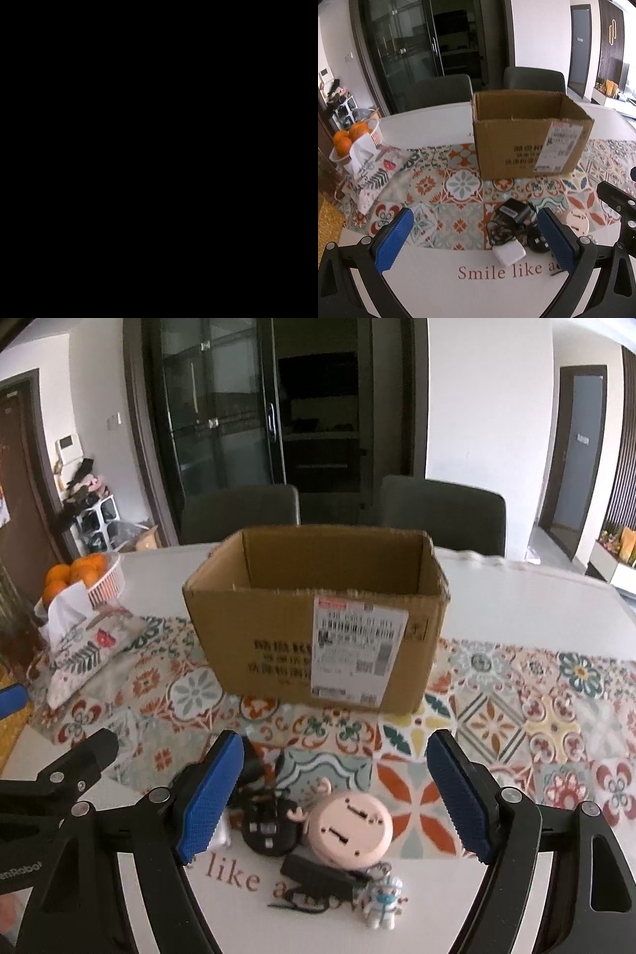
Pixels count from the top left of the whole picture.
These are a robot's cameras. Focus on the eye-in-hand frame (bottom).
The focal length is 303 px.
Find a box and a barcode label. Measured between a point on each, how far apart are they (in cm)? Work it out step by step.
Box: pixel (252, 632), depth ≈ 26.8 cm
Barcode label: pixel (355, 651), depth ≈ 26.6 cm
Offset in the image plane ≈ 9.5 cm
Depth offset = 26.8 - 26.6 = 0.2 cm
Distance = sqrt(offset in the image plane^2 + depth offset^2) = sqrt(9.5^2 + 0.2^2) = 9.5 cm
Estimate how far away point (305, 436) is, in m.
2.234
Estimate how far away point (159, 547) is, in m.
1.639
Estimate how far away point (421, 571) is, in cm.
33.9
